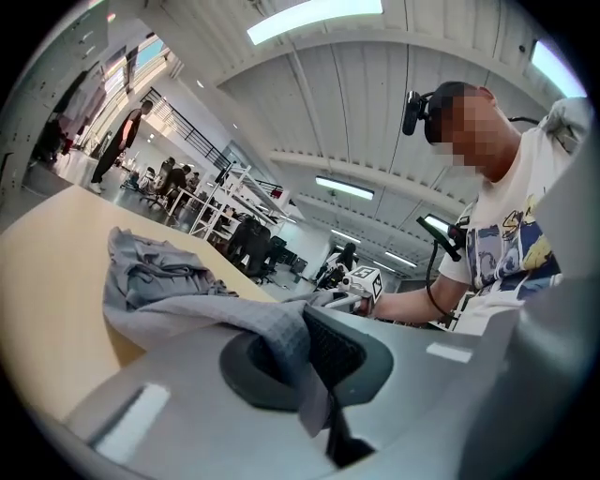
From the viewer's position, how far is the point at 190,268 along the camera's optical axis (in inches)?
17.45

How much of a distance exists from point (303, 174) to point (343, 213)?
161.7 centimetres

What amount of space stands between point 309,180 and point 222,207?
230.5 centimetres

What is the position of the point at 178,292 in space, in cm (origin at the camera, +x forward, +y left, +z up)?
(31.4, 33.7, -15.8)

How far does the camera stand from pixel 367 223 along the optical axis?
3772 millimetres

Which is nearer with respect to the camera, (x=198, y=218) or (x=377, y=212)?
(x=198, y=218)

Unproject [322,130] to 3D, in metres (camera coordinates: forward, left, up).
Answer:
(1.896, -0.390, 1.670)

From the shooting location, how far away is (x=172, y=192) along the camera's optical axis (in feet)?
8.44

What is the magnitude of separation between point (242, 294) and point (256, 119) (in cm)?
312.5

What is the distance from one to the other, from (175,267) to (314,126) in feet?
8.03

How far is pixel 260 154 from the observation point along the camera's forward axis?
9.615 ft

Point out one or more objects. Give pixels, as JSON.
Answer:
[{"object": "grey cloth", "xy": [159, 281]}]

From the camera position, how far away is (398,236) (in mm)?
3373

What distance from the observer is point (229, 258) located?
2.16 m

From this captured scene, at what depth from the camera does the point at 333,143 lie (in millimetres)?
2056

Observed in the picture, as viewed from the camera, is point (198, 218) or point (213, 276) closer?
point (213, 276)

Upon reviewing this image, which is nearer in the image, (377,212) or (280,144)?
(280,144)

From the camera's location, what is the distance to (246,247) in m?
2.20
